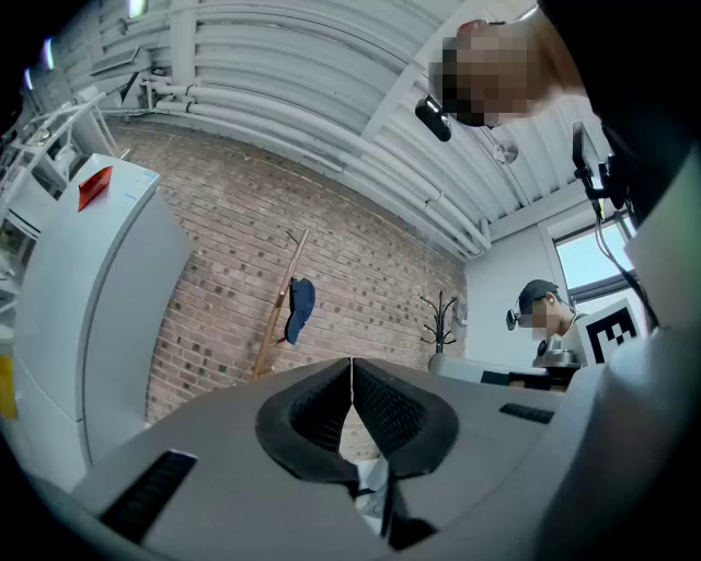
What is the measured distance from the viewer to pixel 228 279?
2.704 ft

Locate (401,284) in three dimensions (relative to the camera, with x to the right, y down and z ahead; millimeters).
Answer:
(452, 43, 1408)

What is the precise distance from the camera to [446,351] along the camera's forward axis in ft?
4.864

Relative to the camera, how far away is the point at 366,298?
1208mm

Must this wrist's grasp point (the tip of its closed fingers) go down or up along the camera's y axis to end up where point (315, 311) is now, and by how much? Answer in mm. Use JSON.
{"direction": "down", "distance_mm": 150}

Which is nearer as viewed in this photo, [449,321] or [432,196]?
[432,196]

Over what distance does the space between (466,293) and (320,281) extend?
1.942 metres

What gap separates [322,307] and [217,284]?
0.645 m

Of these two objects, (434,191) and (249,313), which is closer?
(249,313)

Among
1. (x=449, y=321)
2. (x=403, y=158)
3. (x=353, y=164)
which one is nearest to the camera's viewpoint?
(x=353, y=164)

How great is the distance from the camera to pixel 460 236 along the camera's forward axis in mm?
1598

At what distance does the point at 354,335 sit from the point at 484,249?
1.946 metres

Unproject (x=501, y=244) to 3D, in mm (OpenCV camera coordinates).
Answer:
(1908, -437, 1634)

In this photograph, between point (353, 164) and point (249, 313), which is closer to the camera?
point (249, 313)

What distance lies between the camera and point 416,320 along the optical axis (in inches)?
54.70

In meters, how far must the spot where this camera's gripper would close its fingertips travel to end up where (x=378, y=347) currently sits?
1.154

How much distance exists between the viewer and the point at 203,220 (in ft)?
2.655

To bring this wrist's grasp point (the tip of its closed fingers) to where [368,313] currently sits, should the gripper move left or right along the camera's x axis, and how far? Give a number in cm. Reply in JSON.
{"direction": "right", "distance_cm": 12.9}

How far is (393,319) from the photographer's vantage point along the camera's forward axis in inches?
50.27

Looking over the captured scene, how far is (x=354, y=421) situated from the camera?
954mm

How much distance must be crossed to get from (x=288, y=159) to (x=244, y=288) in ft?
3.813

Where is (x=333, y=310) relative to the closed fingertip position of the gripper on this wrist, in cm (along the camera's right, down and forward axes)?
(-11.5, 15.2, 96.2)

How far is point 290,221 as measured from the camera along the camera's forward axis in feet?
3.564

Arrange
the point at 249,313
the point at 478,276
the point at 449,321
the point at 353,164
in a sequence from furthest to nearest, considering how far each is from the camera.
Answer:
the point at 478,276, the point at 449,321, the point at 353,164, the point at 249,313

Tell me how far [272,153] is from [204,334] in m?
1.465

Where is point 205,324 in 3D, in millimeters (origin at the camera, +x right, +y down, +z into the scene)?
(-784, 247, 713)

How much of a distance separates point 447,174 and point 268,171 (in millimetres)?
1679
